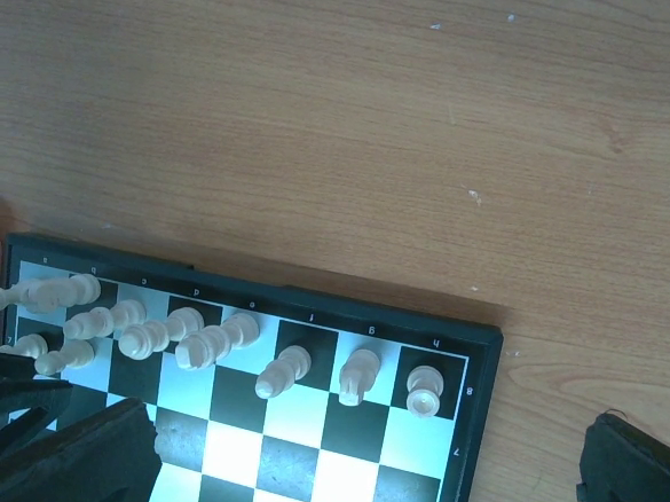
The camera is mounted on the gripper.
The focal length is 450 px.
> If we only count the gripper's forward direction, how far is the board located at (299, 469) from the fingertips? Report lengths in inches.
3.7 in.
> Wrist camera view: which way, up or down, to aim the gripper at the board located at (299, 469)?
Down.
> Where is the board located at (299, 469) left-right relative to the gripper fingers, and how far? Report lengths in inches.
Left 1.5 in.
